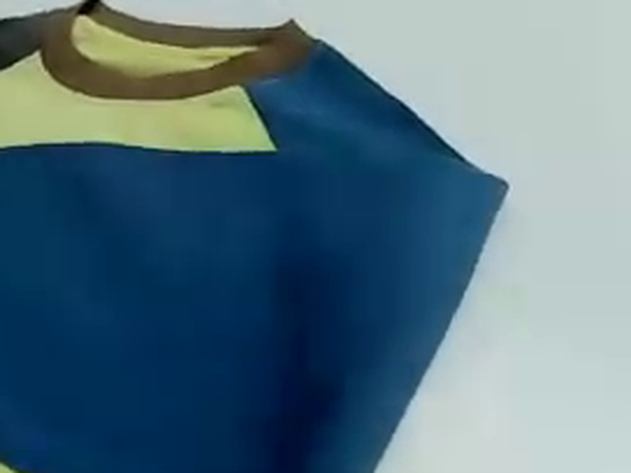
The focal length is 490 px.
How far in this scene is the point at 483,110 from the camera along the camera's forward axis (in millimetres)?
209

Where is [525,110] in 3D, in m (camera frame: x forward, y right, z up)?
(0.214, 0.100, 0.062)

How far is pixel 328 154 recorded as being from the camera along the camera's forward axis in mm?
172

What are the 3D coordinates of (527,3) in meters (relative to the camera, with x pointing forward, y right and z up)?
(0.283, 0.144, 0.160)

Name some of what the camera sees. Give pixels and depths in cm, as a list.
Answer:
- blue sleeve [154,318]: 13.7 cm

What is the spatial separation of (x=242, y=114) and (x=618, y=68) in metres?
0.237

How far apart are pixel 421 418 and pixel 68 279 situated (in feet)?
0.381

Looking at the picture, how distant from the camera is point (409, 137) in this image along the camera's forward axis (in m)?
0.183

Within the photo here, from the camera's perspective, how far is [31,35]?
8.42 inches

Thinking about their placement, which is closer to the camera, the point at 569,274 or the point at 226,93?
the point at 569,274

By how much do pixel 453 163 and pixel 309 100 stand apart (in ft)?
0.202

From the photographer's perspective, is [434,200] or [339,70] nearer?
[434,200]

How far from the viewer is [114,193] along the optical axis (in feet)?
0.523

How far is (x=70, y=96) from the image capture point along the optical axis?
0.192 m

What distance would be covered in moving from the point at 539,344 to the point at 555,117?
4.84 inches

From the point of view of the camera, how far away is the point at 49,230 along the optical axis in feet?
0.495

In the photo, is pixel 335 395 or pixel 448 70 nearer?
pixel 335 395

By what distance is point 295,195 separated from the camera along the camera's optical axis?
0.530 feet
